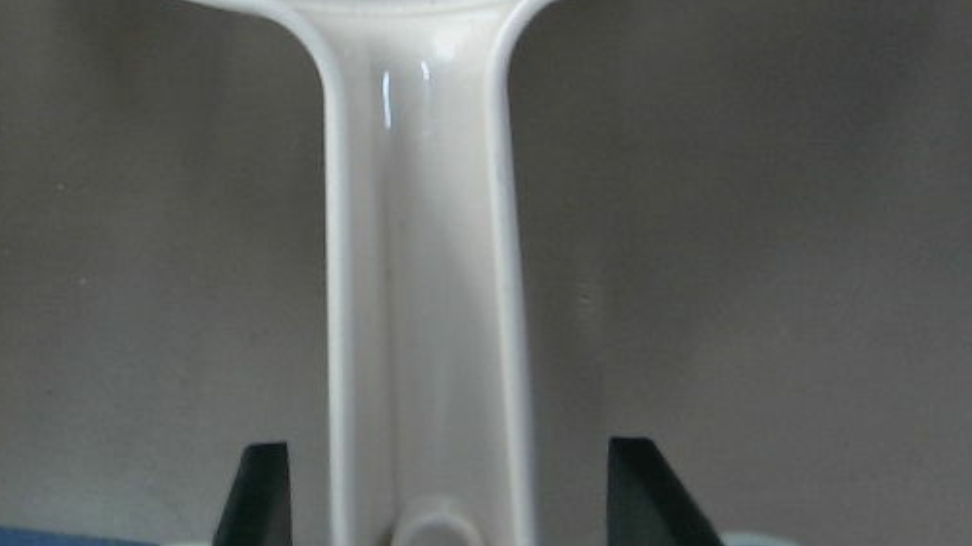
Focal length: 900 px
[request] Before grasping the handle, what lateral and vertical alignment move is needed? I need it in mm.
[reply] Left by 4 mm; up by 29 mm
